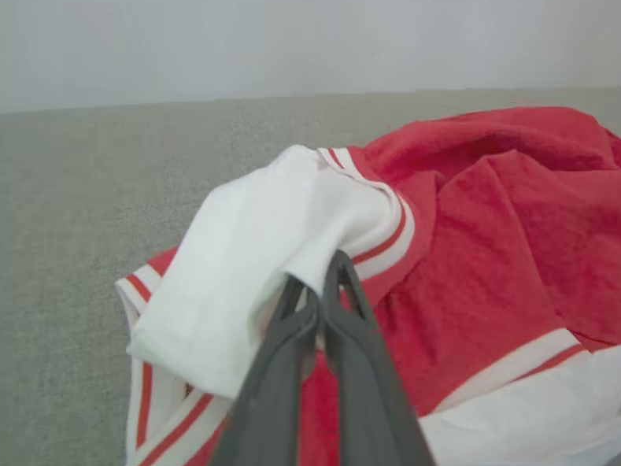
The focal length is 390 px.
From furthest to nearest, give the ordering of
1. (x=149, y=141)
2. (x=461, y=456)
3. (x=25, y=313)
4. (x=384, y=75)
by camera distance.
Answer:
(x=384, y=75), (x=149, y=141), (x=25, y=313), (x=461, y=456)

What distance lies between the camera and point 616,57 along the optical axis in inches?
28.00

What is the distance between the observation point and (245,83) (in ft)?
1.638

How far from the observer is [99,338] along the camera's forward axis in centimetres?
15.6

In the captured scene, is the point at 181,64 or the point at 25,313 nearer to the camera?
the point at 25,313

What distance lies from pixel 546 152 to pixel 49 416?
27.7 cm

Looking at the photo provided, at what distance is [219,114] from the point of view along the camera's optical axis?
1.023 ft

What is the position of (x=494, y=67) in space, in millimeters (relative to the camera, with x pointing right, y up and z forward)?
(307, 278, 628)

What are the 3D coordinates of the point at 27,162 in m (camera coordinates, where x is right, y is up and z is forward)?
(-0.180, 0.045, 0.239)

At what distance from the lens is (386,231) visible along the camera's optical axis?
0.136 meters

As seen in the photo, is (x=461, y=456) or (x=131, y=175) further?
(x=131, y=175)

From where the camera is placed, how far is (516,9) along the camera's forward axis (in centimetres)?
57.1

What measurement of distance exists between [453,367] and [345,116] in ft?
0.773

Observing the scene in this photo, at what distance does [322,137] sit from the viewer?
29.1 cm

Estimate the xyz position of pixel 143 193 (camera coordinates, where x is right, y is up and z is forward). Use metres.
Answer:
(-0.097, 0.023, 0.222)

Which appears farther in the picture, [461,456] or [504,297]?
[504,297]

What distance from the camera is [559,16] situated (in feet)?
1.992

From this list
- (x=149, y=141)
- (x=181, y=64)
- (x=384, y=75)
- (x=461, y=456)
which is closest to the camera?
(x=461, y=456)

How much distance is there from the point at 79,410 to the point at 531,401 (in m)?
0.161

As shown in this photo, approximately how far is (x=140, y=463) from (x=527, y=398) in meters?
0.133

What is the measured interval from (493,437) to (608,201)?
151mm

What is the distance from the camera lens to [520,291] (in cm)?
16.5
